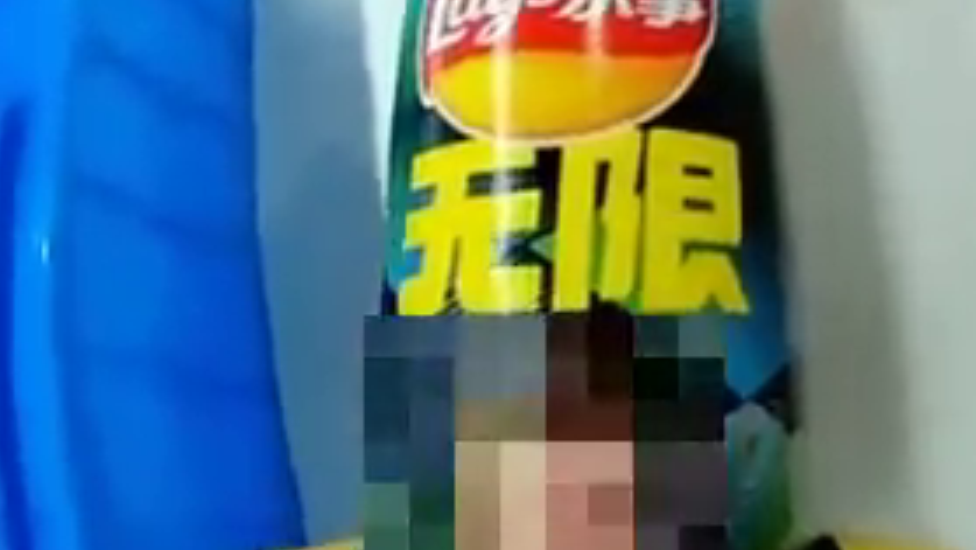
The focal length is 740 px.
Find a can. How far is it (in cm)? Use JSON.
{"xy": [578, 131], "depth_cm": 8.9}
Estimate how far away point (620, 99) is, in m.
0.09
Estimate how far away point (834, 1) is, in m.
0.16
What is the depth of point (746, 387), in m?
0.09
